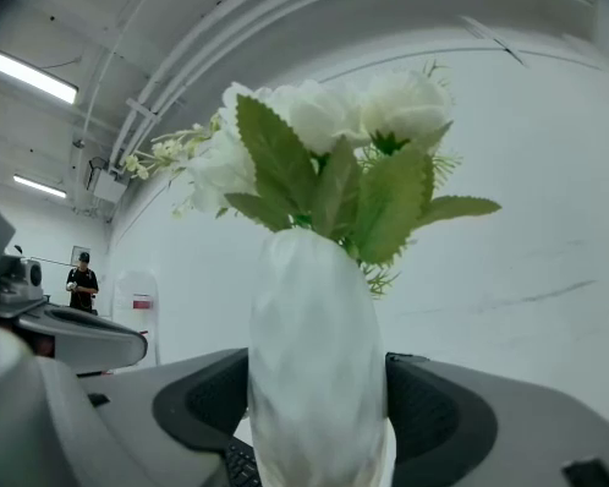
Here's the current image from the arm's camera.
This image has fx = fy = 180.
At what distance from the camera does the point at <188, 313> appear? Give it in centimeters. That's 93.4 centimeters.
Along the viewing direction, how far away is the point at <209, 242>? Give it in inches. Estimated at 38.5 inches.
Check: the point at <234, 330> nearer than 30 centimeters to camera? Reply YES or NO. NO.
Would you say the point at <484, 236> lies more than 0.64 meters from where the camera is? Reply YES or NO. NO.
